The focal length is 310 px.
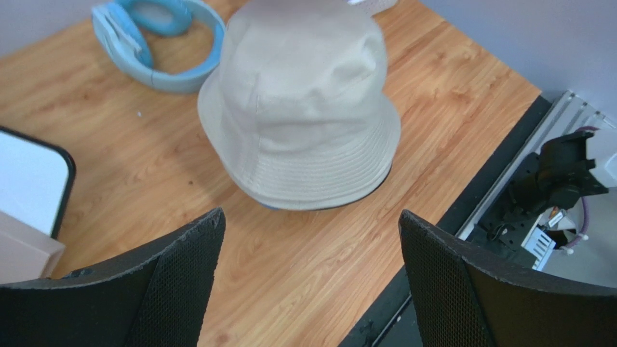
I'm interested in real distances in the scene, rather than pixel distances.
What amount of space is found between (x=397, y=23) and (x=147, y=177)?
59.1 centimetres

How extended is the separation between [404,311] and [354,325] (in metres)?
0.075

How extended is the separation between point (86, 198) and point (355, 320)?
0.423 metres

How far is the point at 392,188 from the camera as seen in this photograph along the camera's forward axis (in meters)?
0.523

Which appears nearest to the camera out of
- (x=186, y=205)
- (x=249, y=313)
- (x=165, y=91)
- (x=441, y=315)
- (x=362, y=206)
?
(x=441, y=315)

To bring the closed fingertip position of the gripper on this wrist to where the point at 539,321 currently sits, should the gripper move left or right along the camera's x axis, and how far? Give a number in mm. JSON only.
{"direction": "right", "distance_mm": 42}

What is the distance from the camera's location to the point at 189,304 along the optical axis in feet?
0.345

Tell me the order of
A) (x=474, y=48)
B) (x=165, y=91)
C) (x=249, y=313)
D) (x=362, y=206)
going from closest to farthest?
1. (x=249, y=313)
2. (x=362, y=206)
3. (x=165, y=91)
4. (x=474, y=48)

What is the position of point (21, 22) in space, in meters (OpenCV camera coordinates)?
(-0.477, -0.252, 0.509)

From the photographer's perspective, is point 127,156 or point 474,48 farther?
point 474,48

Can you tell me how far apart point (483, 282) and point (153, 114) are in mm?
554

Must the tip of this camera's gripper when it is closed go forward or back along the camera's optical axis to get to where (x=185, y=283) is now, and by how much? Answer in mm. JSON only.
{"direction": "back", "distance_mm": 47}

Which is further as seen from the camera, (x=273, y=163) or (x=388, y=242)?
(x=388, y=242)

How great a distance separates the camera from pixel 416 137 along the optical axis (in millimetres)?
570

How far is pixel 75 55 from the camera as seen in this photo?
0.542 metres

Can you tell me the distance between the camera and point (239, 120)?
33.4 centimetres

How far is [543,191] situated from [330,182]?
337 mm

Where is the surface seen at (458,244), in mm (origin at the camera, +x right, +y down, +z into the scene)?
(47, 22, 101)

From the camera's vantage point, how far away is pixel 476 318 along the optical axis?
77mm

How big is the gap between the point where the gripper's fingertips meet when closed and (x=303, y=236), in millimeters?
329

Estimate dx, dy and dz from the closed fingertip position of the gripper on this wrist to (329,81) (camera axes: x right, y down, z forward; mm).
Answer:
(16, -105, 132)

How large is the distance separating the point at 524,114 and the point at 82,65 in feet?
2.791

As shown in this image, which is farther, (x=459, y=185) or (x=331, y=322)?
(x=459, y=185)

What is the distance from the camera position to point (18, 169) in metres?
0.312

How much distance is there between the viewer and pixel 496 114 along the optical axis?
0.619 metres

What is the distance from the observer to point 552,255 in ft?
1.672

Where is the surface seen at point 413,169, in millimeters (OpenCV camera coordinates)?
(174, -12, 543)
